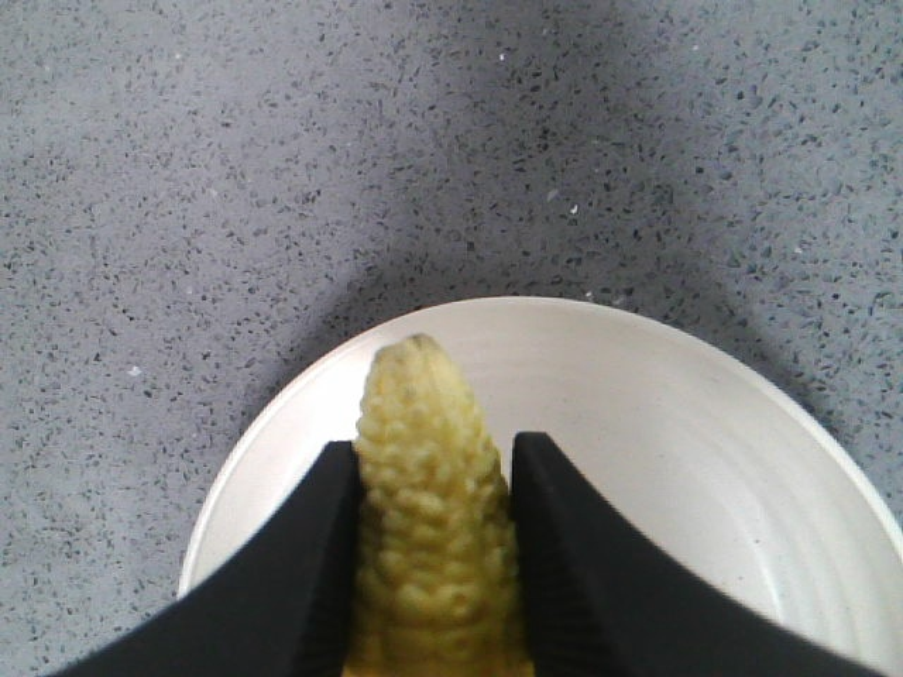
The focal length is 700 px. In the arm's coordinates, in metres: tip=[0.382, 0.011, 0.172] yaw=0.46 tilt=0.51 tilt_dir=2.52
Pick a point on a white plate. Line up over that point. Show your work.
White plate: pixel (677, 423)
Spot straight below the gripper: (437, 482)
Error right in the image: about 0.046 m
Error up in the image: about 0.005 m
Image right, in the arm's axes = (cos(yaw), sin(yaw)) = (cos(0.46), sin(0.46)) = (0.896, 0.444)
Image up, in the arm's axes = (-sin(yaw), cos(yaw)) = (-0.444, 0.896)
Move = error right * image right + error up * image up = 0.046 * (0.896, 0.444) + 0.005 * (-0.444, 0.896) = (0.039, 0.025) m
New position = tip + move = (0.382, 0.011) + (0.039, 0.025) = (0.421, 0.036) m
Length of the move = sqrt(0.039^2 + 0.025^2) = 0.046 m
Lined up already (within 0.02 m)? 0.046 >= 0.02, so no
